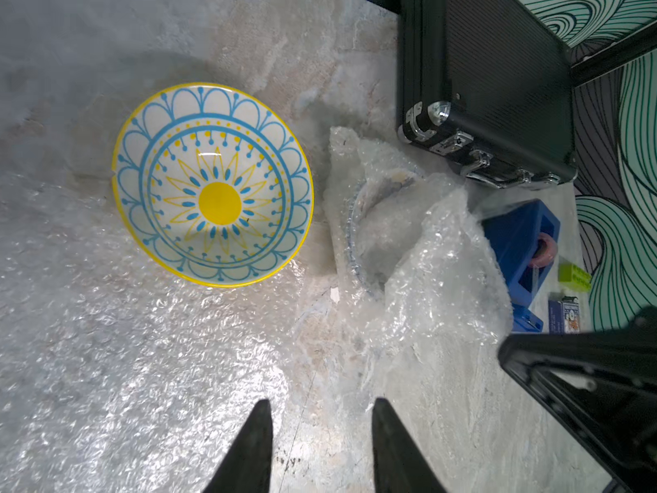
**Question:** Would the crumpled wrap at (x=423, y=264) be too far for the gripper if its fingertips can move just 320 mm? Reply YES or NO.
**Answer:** NO

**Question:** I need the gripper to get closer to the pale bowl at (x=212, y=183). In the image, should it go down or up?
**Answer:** Up

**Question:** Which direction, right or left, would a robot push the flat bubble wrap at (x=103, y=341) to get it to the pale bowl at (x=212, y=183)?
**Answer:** Right

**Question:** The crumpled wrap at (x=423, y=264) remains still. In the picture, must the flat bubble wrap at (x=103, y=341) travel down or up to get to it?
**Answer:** Up

